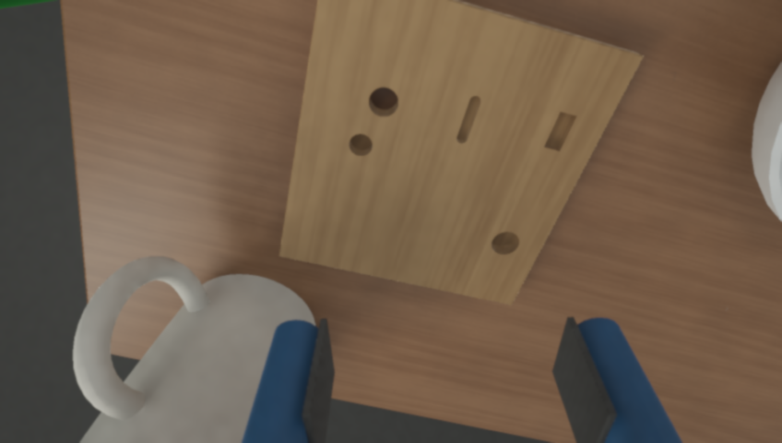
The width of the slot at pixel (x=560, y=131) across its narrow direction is 0.007 m.
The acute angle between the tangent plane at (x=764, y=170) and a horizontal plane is 81°.
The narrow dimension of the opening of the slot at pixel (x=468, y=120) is 0.004 m.
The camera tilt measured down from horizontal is 59°.
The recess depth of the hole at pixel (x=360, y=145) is 0.006 m.
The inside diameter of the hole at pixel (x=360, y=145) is 0.009 m.
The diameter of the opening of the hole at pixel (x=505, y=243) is 0.012 m.
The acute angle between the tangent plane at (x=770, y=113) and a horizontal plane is 76°.
